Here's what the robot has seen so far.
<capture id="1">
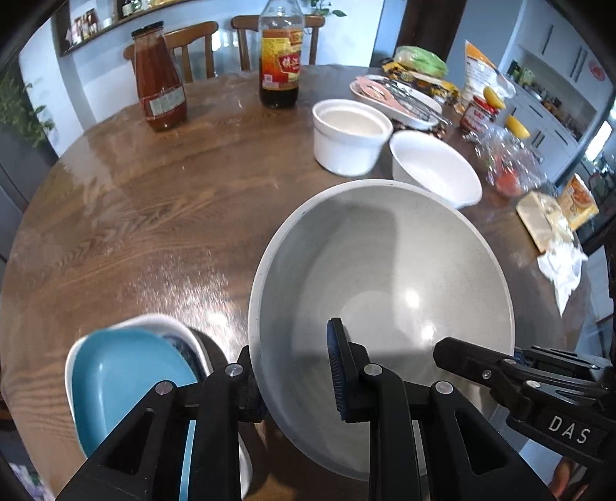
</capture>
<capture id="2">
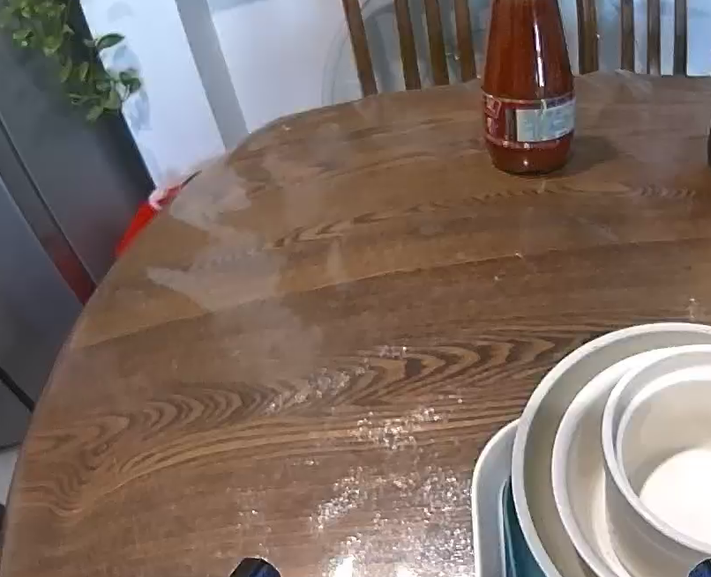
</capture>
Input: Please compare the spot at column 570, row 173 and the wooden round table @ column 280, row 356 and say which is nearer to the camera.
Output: the wooden round table @ column 280, row 356
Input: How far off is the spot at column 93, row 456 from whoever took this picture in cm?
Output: around 31.5 centimetres
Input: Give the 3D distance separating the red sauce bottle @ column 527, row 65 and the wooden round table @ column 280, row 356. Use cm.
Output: around 26.1 centimetres
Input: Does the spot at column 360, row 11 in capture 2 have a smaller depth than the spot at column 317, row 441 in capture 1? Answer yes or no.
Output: no
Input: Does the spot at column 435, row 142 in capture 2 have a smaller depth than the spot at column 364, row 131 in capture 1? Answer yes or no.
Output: no
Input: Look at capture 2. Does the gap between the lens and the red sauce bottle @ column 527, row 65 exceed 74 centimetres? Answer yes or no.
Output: no
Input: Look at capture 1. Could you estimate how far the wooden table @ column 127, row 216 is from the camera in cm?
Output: around 20.4 centimetres
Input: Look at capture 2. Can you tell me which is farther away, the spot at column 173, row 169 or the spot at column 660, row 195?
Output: the spot at column 173, row 169
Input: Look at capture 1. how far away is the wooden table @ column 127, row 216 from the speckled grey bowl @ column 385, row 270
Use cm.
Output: around 26.0 centimetres
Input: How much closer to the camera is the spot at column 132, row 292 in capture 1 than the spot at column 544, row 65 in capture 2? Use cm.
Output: 18.8 centimetres
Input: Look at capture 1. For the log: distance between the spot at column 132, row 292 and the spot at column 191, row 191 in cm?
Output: around 12.1 centimetres
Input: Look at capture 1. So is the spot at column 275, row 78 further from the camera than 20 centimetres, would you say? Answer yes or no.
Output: yes
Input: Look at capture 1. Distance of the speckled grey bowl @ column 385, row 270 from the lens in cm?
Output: around 14.1 centimetres
